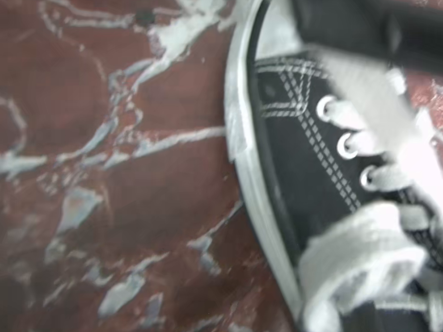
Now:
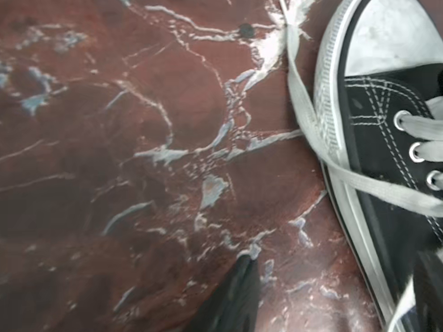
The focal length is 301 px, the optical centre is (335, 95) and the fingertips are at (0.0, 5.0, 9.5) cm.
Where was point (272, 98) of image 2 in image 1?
[175, 93]
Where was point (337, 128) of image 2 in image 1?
[245, 122]
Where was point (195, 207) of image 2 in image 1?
[49, 231]
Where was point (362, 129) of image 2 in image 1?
[276, 121]
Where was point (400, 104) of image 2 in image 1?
[324, 89]
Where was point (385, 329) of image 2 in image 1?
out of view
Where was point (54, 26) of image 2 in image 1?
out of view
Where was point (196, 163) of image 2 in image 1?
[58, 174]
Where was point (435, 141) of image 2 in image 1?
[368, 130]
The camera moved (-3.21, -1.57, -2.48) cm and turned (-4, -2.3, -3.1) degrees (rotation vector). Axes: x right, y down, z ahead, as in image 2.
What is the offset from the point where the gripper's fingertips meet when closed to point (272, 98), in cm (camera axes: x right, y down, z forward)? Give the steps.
Same point in image 1: (175, 93)
Lens distortion: small
Corrected for the turn = (175, 93) rotated by (4, 2.3, 3.1) degrees = (190, 64)
Parallax in x = 190 - 272 = -82 px
Pixels from centre = 190 - 335 = -145 px
Depth = (focal length * move right - pixels from centre * move ahead) / parallax = (301 * (-3.21) - (-145) * (-2.48)) / (-82) = (-966.21 - 359.6) / (-82) = -1325.81 / (-82) = 16.2 cm
Right of the camera = (x - centre x) * depth / focal length = (272 - 335) * 16.2 / 301 = -3.4 cm
Down from the camera = (y - centre y) * depth / focal length = (98 - 95) * 16.2 / 301 = 0.2 cm
Offset = (right, down, depth) - fingertips = (-3.4, 0.2, 16.2) - (0.0, 5.0, 9.5) = (-3.4, -4.8, 6.7) cm
Between the fingers? no
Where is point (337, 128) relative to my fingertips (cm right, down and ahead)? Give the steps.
Same point in image 1: (245, 122)
Lens distortion: small
Corrected for the turn = (245, 122) rotated by (4, 2.3, 3.1) degrees = (258, 96)
Parallax in x = 258 - 337 = -79 px
Pixels from centre = 258 - 335 = -77 px
Depth = (focal length * move right - pixels from centre * move ahead) / parallax = (301 * (-3.21) - (-77) * (-2.48)) / (-79) = (-966.21 - 190.96) / (-79) = -1157.17 / (-79) = 14.6 cm
Right of the camera = (x - centre x) * depth / focal length = (337 - 335) * 14.6 / 301 = 0.1 cm
Down from the camera = (y - centre y) * depth / focal length = (128 - 95) * 14.6 / 301 = 1.6 cm
Offset = (right, down, depth) - fingertips = (0.1, 1.6, 14.6) - (0.0, 5.0, 9.5) = (0.1, -3.4, 5.1) cm
Between the fingers? no
